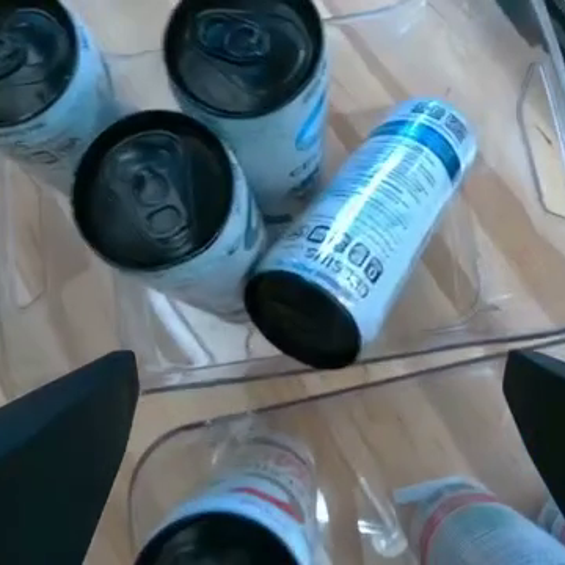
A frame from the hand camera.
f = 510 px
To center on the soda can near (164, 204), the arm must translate left.
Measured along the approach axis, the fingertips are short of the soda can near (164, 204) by 6.4 centimetres.
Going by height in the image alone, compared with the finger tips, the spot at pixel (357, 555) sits lower.
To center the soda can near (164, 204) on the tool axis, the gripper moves 4.7 centimetres left and 2.2 centimetres up.
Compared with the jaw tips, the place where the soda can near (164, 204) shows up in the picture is higher.
